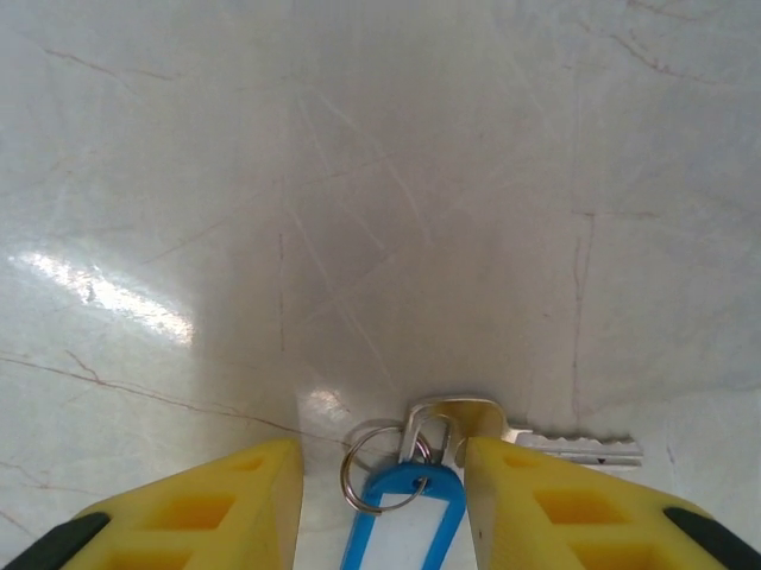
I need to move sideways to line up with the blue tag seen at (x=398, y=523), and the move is 0.4 centimeters right.
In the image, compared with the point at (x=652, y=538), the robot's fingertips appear higher.
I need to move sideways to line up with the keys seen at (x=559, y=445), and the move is 3.7 centimeters right.
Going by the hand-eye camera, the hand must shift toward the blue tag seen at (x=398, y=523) down.
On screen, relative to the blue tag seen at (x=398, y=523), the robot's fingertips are higher.
